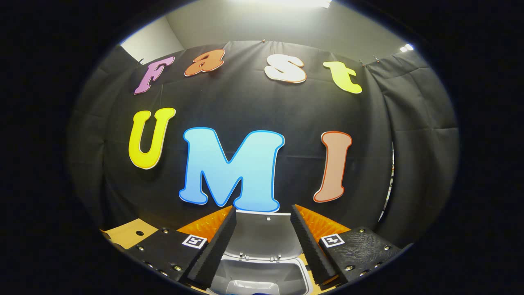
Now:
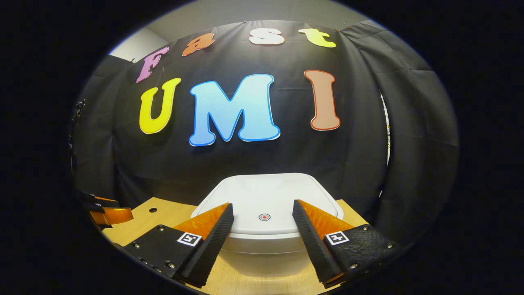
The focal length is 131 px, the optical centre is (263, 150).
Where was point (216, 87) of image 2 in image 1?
[213, 138]
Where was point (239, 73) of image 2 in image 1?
[245, 122]
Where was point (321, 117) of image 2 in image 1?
[325, 190]
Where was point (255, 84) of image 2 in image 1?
[261, 146]
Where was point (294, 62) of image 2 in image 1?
[312, 114]
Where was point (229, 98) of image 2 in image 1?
[227, 159]
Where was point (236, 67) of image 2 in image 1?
[243, 112]
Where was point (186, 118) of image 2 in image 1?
[177, 165]
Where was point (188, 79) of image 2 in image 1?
[185, 112]
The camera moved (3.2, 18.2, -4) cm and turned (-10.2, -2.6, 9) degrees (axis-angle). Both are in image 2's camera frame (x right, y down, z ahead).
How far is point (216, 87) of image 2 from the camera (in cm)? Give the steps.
Match in image 1: (213, 138)
Lens distortion: too large to triangulate
Depth: about 41.8 cm
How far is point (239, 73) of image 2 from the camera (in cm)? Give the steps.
Match in image 1: (245, 122)
Lens distortion: too large to triangulate
Depth: about 41.8 cm
